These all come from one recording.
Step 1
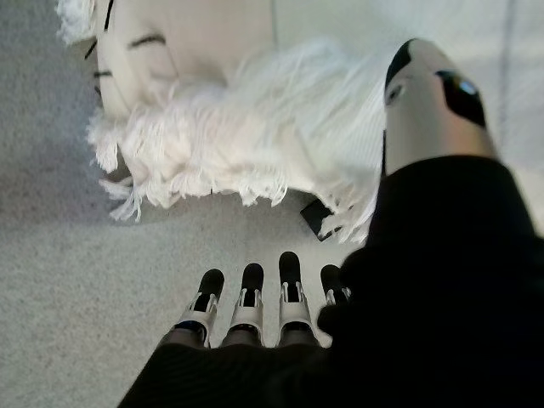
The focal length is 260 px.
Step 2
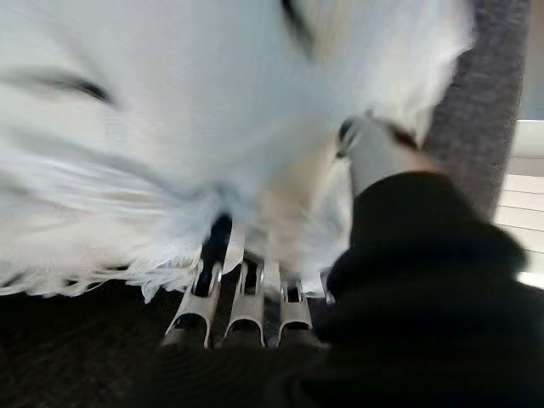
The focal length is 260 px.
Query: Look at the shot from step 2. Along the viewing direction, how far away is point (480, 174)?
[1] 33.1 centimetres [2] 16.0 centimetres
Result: 1
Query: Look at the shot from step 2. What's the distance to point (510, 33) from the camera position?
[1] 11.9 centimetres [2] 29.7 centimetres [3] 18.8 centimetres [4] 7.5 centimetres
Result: 2
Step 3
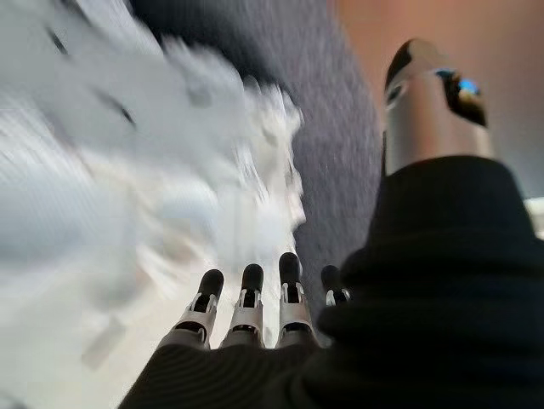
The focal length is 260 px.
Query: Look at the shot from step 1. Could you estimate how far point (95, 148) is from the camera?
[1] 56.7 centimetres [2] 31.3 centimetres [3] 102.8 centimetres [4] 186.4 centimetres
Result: 2
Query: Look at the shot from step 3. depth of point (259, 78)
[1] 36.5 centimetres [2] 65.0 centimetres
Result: 1
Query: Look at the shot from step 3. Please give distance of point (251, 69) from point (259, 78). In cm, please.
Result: 1.6 centimetres
